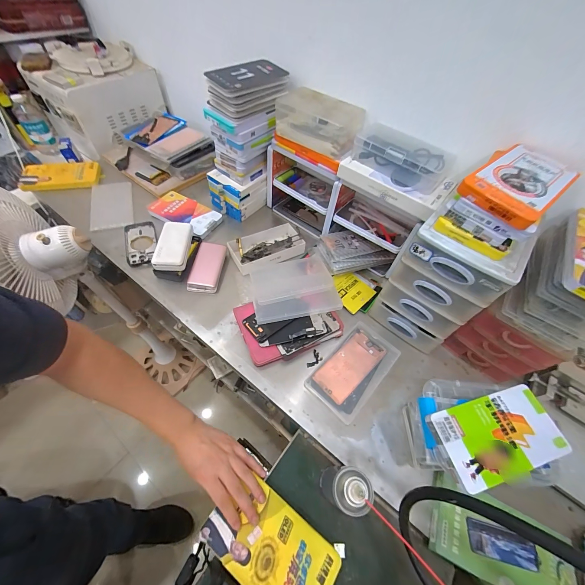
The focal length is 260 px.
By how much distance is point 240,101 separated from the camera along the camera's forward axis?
525 millimetres

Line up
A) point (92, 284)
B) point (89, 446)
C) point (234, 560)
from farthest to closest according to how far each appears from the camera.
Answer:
point (89, 446)
point (92, 284)
point (234, 560)

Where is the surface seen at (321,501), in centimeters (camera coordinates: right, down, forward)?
(4.8, 34.3, 42.8)

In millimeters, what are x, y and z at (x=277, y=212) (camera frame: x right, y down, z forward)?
(-44, -239, 777)

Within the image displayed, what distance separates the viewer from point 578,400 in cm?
48.1

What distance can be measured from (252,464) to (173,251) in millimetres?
448

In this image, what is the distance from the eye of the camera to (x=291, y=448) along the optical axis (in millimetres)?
467

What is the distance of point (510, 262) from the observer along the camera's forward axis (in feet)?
1.243

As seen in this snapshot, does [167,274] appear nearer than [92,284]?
Yes

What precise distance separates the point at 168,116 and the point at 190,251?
1.862 ft

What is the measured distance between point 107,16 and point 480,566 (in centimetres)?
171.5

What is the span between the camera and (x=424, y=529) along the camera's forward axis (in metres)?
0.401

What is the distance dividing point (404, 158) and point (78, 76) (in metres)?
0.943

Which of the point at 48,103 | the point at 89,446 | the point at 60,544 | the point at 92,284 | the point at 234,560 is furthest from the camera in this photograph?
the point at 89,446

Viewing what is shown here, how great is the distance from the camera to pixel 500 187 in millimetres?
351

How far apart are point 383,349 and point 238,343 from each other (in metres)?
0.300

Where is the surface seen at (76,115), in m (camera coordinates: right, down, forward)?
(-0.631, -0.517, 0.764)

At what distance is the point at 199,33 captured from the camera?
31.09 inches

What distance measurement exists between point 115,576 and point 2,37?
1763 mm

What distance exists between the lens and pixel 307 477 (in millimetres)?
445

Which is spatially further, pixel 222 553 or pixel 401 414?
pixel 401 414

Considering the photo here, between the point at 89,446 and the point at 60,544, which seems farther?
the point at 89,446

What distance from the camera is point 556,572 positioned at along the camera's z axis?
0.367m
